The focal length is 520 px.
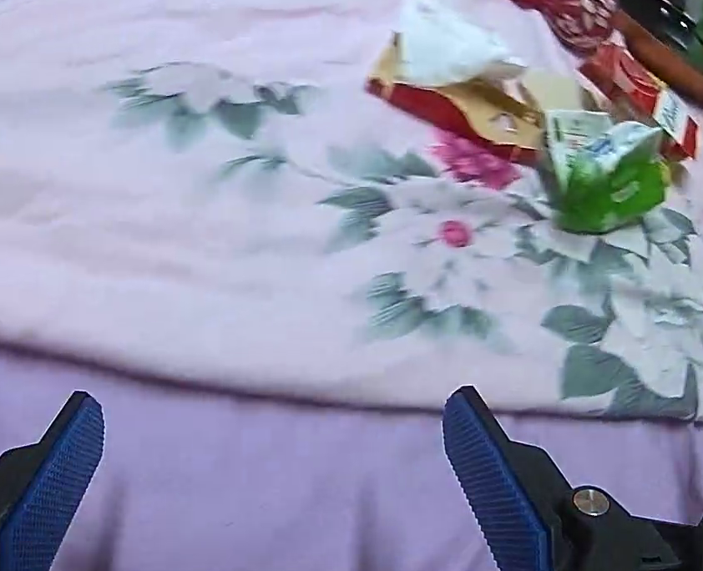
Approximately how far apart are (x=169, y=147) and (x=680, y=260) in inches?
12.78

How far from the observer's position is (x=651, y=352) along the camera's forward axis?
238mm

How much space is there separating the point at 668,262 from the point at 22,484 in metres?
0.347

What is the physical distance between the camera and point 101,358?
0.577 feet

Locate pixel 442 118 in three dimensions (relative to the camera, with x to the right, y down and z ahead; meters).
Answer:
(0.057, -0.100, 0.297)

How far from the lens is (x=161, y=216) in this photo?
0.218 m

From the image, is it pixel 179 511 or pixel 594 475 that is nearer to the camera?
pixel 179 511

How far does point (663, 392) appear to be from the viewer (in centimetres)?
22.3

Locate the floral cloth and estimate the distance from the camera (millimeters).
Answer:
[124,193], 218 millimeters

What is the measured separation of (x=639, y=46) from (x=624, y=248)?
1.149 ft

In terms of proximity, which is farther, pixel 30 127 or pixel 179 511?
pixel 30 127

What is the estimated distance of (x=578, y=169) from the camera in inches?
9.84

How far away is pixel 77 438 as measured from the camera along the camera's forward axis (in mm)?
94

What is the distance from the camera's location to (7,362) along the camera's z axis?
0.551 ft

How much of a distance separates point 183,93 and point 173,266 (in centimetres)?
11.6

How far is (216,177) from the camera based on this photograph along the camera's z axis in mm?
239

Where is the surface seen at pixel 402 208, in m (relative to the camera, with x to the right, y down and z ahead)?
(0.026, -0.039, 0.257)

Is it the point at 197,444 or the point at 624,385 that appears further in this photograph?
the point at 624,385
